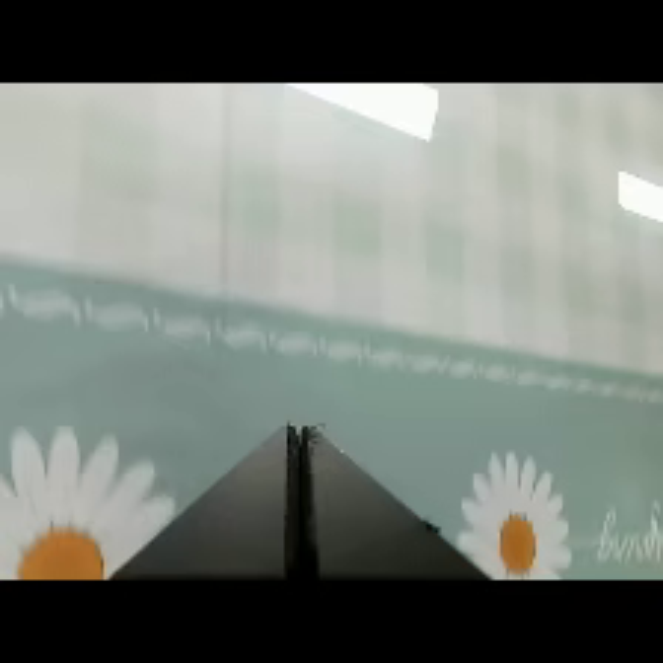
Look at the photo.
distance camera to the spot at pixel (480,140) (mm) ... 529
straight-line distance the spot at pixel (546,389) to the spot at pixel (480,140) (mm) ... 193
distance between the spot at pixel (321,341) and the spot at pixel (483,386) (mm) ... 143
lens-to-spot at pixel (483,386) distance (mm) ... 497
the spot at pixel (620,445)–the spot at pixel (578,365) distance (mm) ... 81
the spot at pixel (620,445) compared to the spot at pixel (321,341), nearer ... spot at pixel (321,341)
